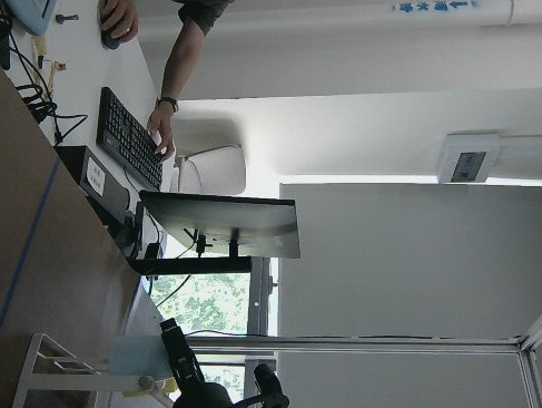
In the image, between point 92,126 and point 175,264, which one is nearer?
point 92,126

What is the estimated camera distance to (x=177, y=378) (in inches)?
23.47

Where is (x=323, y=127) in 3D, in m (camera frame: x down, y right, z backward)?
(-0.370, 0.253, -2.523)

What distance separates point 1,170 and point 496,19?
7.579ft

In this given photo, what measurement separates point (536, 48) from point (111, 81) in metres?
1.965

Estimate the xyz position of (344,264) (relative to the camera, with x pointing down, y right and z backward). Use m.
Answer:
(0.319, 0.385, -2.732)

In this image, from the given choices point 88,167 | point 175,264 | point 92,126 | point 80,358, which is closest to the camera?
point 80,358

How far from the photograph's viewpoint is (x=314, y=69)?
2.411 meters

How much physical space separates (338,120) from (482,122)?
2.182 feet

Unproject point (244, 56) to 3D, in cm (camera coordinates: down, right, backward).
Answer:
(-70.6, -12.8, -247.9)

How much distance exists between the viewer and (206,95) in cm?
240.1

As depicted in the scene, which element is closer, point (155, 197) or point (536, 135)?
point (155, 197)

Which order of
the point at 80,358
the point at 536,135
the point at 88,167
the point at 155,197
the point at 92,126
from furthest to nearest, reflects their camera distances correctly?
the point at 536,135
the point at 92,126
the point at 155,197
the point at 88,167
the point at 80,358

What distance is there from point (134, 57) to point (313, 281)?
1646mm

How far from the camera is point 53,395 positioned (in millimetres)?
741

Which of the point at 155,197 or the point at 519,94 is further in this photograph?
the point at 519,94

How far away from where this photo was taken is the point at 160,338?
26.40 inches

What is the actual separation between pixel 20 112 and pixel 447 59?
82.87 inches

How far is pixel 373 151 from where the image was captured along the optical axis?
2672 mm

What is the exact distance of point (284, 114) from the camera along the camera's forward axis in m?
2.453

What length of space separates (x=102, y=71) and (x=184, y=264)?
491 mm

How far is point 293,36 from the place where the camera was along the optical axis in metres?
2.467

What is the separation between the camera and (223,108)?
2.434 meters
